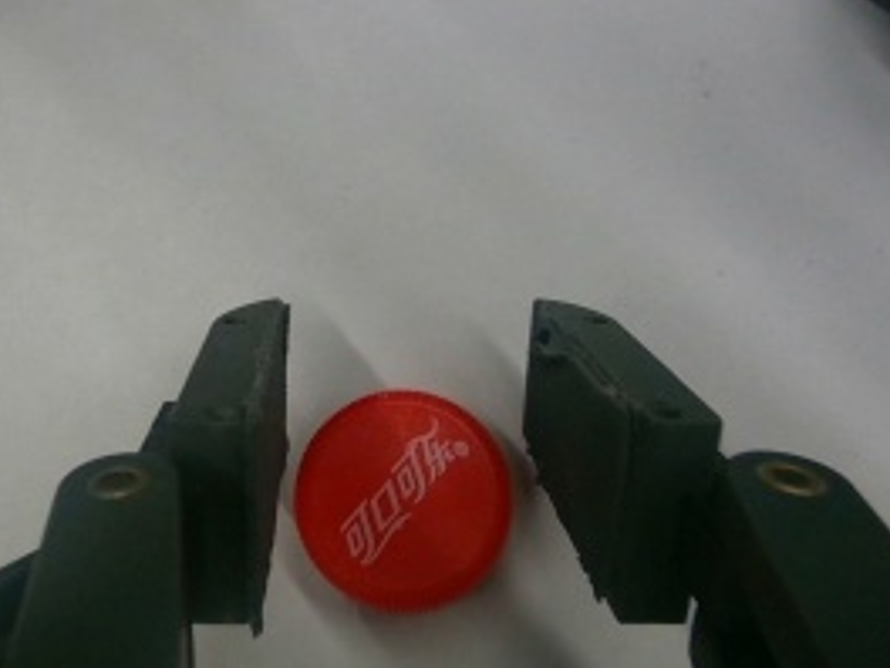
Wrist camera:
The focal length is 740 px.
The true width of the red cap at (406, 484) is 3 cm.
